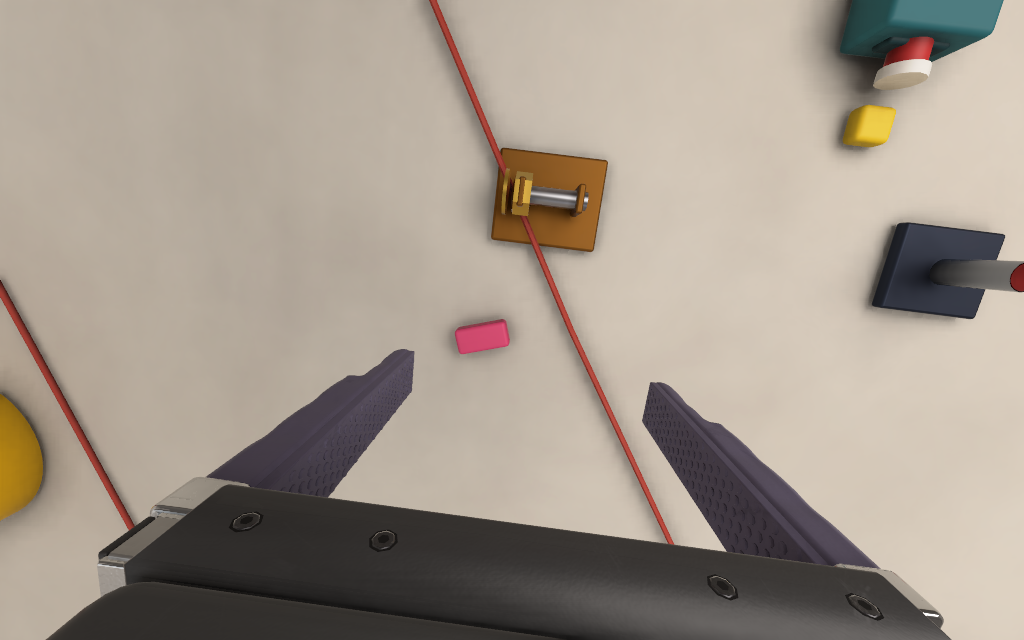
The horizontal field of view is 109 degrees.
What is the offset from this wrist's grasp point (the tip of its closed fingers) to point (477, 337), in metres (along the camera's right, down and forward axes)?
(-0.043, -0.020, 0.159)

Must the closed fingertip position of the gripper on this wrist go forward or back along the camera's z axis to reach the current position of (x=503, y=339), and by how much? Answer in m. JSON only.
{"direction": "forward", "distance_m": 0.158}

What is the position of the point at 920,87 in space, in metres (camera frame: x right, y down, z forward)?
(0.360, -0.205, 0.326)

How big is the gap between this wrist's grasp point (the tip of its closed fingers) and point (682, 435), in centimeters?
8.0

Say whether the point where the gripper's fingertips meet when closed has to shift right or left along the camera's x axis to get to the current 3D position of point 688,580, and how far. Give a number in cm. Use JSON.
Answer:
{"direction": "right", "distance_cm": 2.1}

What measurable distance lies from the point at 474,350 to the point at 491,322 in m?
0.032

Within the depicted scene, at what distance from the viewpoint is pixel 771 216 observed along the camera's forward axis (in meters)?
0.351

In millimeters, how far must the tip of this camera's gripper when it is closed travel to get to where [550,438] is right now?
222

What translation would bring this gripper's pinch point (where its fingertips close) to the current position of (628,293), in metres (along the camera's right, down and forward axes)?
(0.107, -0.063, 0.165)

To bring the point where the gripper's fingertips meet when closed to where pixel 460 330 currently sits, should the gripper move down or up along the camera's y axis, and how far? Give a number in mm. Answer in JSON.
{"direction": "up", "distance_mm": 26}

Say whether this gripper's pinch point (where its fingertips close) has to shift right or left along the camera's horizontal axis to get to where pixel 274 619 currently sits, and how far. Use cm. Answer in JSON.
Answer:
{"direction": "left", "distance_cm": 4.1}

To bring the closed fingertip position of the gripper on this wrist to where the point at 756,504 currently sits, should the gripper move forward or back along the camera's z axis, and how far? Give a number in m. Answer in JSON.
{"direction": "back", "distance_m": 0.098}

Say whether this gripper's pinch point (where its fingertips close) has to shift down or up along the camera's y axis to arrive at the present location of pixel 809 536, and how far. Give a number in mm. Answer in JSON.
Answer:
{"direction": "down", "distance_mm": 18}

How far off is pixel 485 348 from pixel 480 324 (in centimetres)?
2.4

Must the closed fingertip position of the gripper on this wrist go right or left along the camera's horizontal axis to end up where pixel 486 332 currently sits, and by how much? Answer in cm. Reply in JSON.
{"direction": "left", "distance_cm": 3.4}

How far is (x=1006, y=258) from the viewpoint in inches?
13.82

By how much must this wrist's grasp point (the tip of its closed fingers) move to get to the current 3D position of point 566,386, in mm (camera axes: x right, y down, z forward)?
(48, 34, 187)

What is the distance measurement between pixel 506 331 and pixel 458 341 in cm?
4.8

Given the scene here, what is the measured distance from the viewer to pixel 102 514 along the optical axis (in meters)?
0.444

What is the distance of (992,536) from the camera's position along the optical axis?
40.8cm
